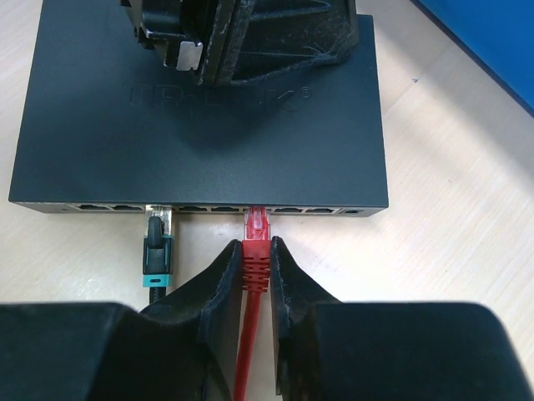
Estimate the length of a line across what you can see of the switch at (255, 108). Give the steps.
Physical size: about 15.8 cm
Opposite edges: (24, 105), (380, 110)
Size in the image = sqrt((380 - 24)^2 + (110 - 105)^2) = 356 px
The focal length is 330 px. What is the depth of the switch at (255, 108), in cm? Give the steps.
Depth = focal length * physical size / size in the image = 330 * 15.8 / 356 = 14.6 cm
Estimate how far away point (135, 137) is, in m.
0.140
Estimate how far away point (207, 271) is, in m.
0.102
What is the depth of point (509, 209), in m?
0.175
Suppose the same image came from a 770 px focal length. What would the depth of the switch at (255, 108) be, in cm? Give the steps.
Depth = focal length * physical size / size in the image = 770 * 15.8 / 356 = 34.2 cm
